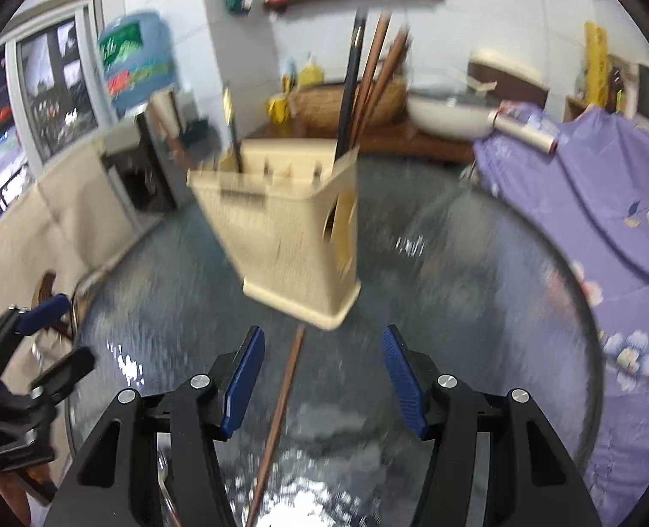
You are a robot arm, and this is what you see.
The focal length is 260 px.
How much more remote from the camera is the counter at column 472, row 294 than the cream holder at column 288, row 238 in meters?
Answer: 0.071 m
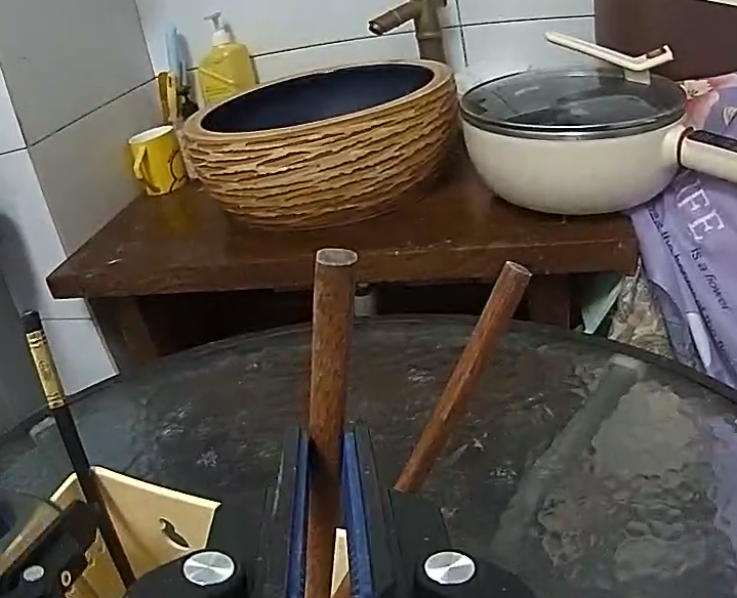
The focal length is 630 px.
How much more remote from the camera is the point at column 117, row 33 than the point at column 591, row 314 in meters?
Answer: 0.270 m
